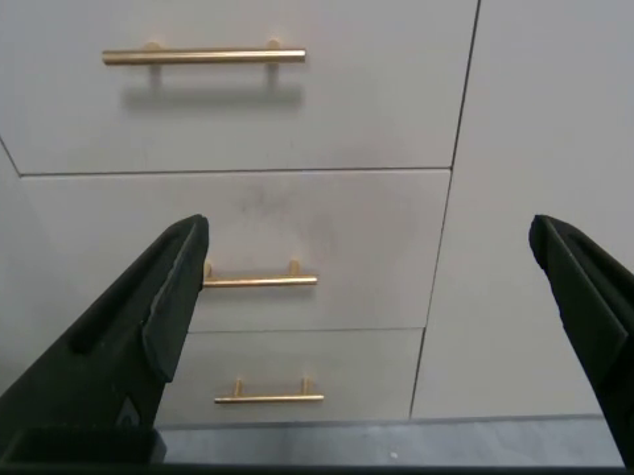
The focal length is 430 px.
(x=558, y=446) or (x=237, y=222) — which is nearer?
(x=237, y=222)

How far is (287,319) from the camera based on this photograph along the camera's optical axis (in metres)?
0.55

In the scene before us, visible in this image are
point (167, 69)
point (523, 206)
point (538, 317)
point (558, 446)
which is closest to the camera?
point (167, 69)

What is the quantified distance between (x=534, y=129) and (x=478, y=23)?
11.6cm

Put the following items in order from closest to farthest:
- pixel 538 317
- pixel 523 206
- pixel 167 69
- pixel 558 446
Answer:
1. pixel 167 69
2. pixel 523 206
3. pixel 538 317
4. pixel 558 446

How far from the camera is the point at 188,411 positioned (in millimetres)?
707

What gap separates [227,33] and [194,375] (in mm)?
489

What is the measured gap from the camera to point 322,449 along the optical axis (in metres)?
0.70

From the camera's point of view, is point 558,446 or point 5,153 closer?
point 5,153

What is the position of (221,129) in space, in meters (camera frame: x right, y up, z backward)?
(-0.084, 0.095, -0.385)

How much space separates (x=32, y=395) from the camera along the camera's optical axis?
0.07 m

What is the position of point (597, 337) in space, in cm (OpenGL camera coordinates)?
(5.9, -2.1, -8.7)

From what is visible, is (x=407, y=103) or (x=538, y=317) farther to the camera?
(x=538, y=317)

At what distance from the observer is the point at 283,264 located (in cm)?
48.8

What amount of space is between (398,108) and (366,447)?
0.56 meters

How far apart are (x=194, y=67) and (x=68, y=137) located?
135 millimetres

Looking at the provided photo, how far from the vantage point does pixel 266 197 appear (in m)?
0.43

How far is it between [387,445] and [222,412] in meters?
0.28

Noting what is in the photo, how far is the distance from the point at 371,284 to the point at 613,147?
28.6cm

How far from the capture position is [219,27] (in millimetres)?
331

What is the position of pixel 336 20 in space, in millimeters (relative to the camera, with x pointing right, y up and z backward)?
(15, 167, -329)

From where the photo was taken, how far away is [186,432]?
743mm

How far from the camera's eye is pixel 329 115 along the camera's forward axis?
378 mm
